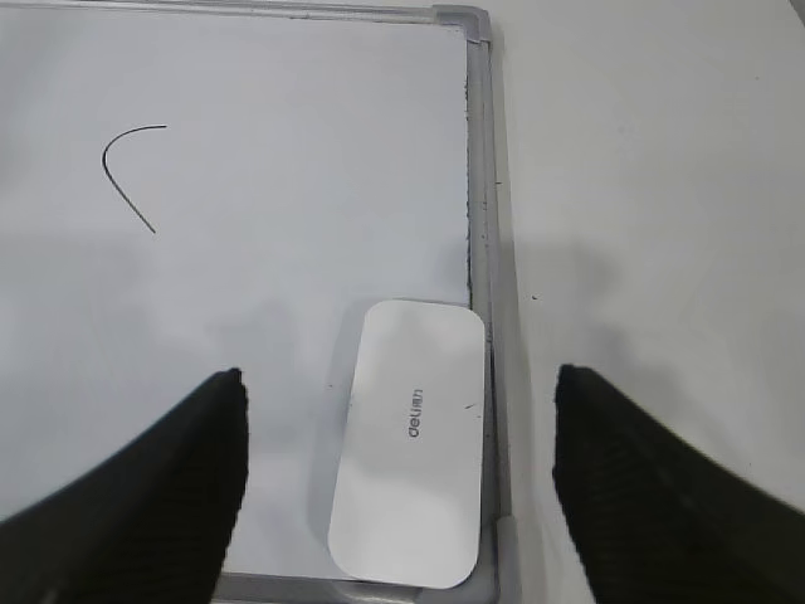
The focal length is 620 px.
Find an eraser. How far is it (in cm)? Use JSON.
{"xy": [409, 441], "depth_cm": 28.2}
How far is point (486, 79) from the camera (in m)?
0.48
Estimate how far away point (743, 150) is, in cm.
45.1
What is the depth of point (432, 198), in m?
0.41
